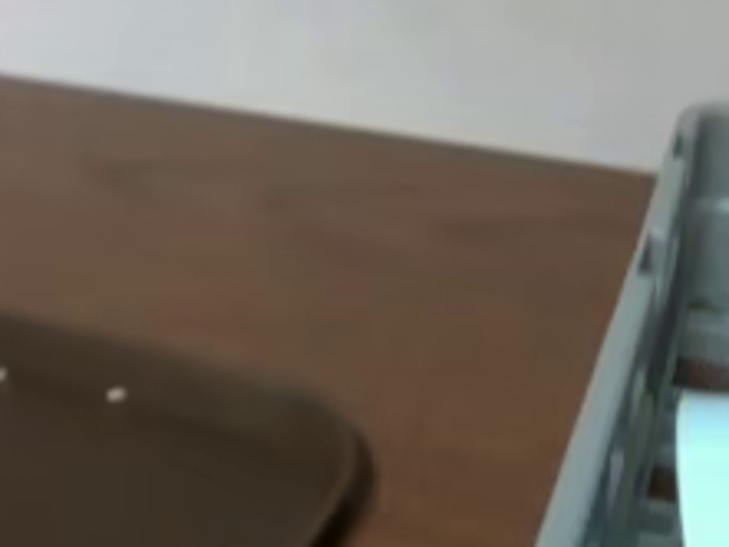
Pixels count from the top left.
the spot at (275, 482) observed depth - 38.5 cm
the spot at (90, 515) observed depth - 37.3 cm
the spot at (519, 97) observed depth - 61.9 cm
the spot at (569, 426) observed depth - 41.5 cm
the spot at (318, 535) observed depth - 35.9 cm
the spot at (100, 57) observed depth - 70.0 cm
